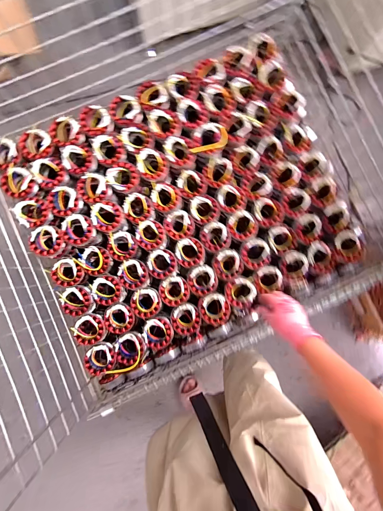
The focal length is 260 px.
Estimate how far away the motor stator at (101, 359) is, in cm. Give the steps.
Edge pixels: (102, 342), (102, 374)
Real size ≈ 9.7 cm
Size in pixels = 374 − 342 = 32 px
Distance from the camera = focal length × real size ÷ size in pixels = 260 × 9.7 ÷ 32 = 78.8 cm
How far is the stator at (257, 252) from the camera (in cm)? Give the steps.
Edge pixels: (255, 237), (255, 270)
Real size ≈ 9.9 cm
Size in pixels = 270 − 237 = 33 px
Distance from the camera = focal length × real size ÷ size in pixels = 260 × 9.9 ÷ 33 = 78.0 cm
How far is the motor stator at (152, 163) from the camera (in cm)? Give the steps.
Edge pixels: (151, 149), (151, 182)
Real size ≈ 9.7 cm
Size in pixels = 182 − 149 = 33 px
Distance from the camera = focal length × real size ÷ size in pixels = 260 × 9.7 ÷ 33 = 76.4 cm
